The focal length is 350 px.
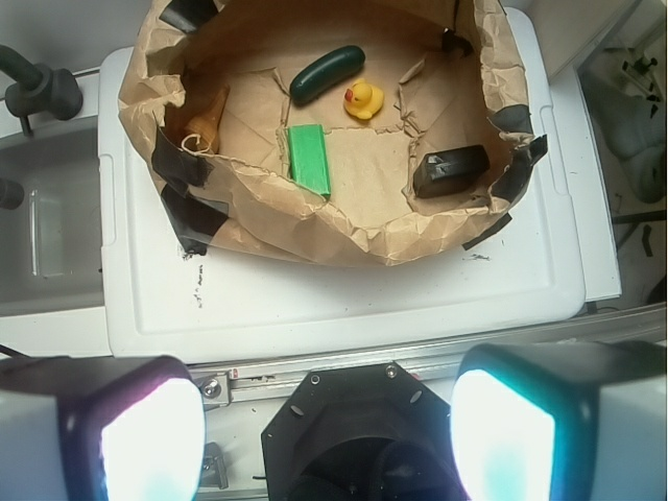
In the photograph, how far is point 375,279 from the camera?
282 mm

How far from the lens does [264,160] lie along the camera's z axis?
298 millimetres

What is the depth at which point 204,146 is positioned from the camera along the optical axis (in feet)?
0.931
